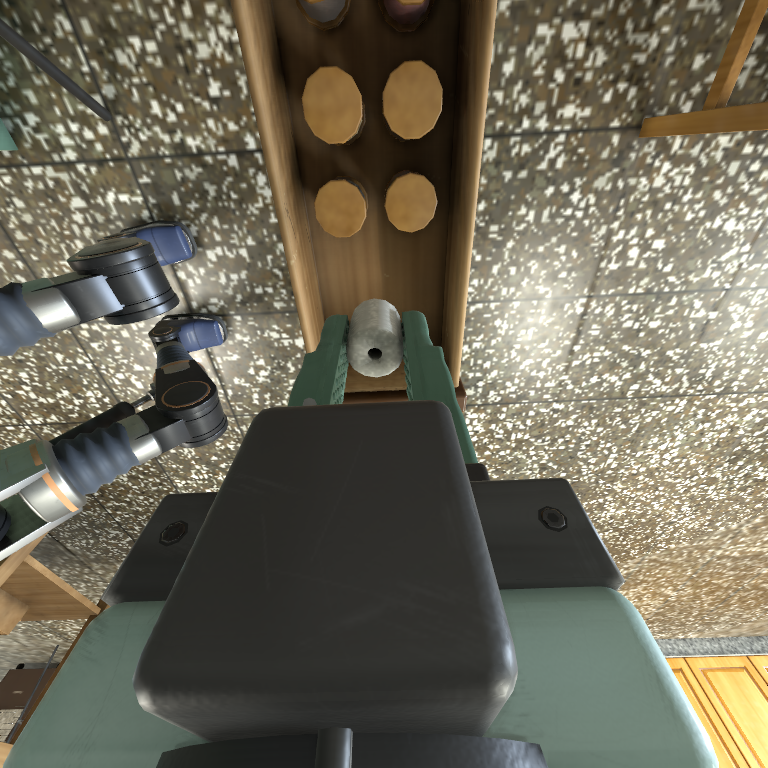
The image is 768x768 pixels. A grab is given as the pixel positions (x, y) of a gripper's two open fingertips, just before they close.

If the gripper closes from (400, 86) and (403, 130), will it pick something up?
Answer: No

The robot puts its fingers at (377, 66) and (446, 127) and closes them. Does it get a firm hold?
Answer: No

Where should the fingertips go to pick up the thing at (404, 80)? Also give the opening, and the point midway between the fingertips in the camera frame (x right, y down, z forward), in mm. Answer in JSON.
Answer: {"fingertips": [[403, 52], [414, 155]], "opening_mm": 47, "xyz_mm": [15, -164, 194]}

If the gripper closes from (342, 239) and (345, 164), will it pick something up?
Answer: Yes

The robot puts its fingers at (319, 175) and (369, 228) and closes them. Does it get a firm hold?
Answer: Yes

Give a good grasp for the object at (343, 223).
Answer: [[336, 165], [349, 239]]

